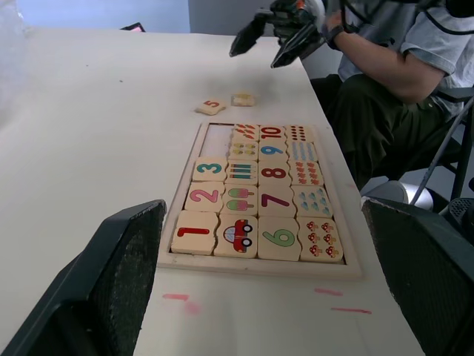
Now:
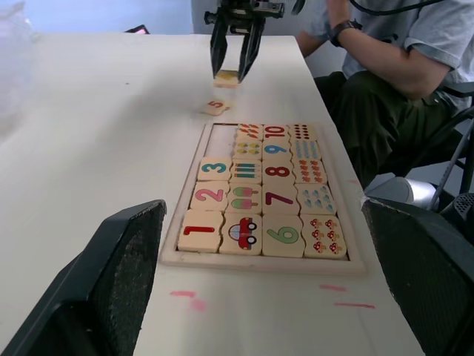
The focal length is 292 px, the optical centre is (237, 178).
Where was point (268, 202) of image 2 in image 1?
[264, 204]
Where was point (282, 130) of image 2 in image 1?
[278, 131]
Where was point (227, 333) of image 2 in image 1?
[220, 338]
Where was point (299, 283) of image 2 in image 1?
[295, 287]
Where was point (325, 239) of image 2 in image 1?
[321, 242]
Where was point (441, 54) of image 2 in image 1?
[436, 59]
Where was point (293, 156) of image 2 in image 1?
[289, 158]
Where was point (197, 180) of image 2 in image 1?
[192, 180]
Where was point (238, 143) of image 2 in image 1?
[234, 143]
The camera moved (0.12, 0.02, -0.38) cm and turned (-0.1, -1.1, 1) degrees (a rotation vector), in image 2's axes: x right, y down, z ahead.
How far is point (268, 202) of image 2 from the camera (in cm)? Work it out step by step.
Same point in image 1: (264, 204)
Lens distortion: small
Corrected for the turn = (264, 204) rotated by (0.1, 1.1, -1) degrees = (270, 203)
Shift in x = 270 - 268 = 2 px, too small to triangulate
Depth ≈ 22.7 cm
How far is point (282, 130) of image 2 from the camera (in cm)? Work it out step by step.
Same point in image 1: (278, 131)
Lens distortion: small
Corrected for the turn = (278, 131) rotated by (0.1, 1.1, -1) degrees = (283, 130)
Shift in x = 283 - 282 = 1 px, too small to triangulate
Depth ≈ 32.0 cm
